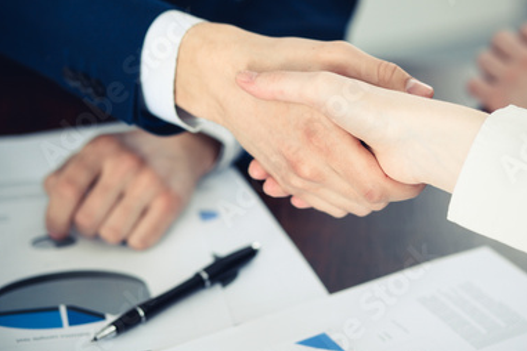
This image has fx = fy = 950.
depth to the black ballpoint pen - 61.4 cm
